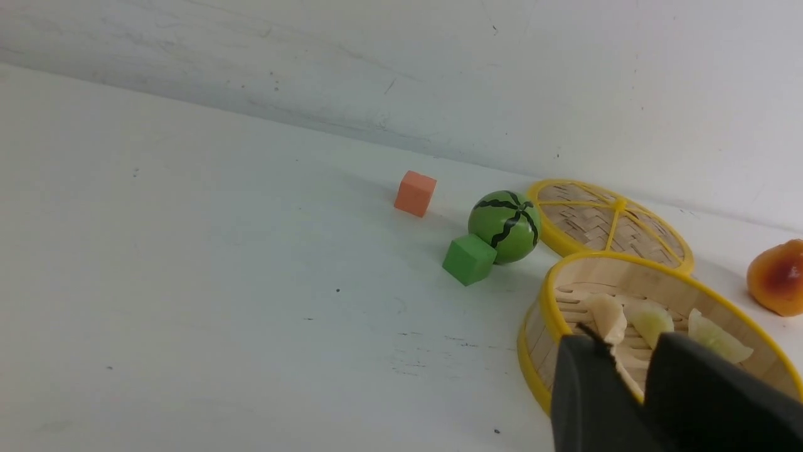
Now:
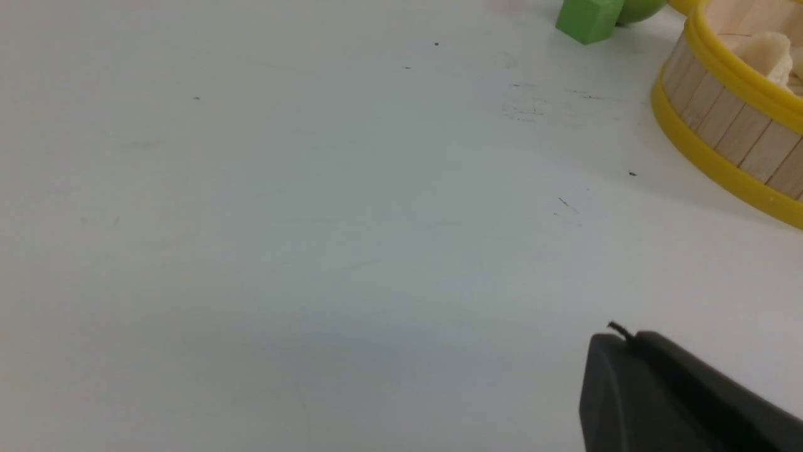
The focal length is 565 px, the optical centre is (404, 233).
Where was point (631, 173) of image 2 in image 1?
[495, 430]
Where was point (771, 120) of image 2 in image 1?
hidden
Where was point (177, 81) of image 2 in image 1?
[94, 348]
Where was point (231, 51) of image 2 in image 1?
[150, 308]
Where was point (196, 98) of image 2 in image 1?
[110, 367]
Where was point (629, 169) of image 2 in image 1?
[494, 426]
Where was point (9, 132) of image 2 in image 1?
out of view
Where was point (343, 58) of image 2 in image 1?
[253, 310]
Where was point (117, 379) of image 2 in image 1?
out of view
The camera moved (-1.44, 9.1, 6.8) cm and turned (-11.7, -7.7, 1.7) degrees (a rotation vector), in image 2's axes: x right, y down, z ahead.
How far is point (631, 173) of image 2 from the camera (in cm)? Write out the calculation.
Same point in image 1: (495, 430)
Lens distortion: small
With the camera's turn undone = (495, 430) rotated by (11.7, 7.7, -1.7) degrees = (573, 308)
Disparity in y = 308 − 173 = 135 px
Pixels from centre = 308 − 233 = 75 px
Depth = (focal length × move down − pixels from centre × move ahead) ÷ disparity = (565 × 9.1 − 75 × 6.8) ÷ 135 = (5141.5 − 510) ÷ 135 = 4631.5 ÷ 135 = 34.3 cm
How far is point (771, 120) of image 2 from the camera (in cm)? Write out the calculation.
Same point in image 1: hidden, so can't triangulate
Estimated depth ≈ 31.9 cm
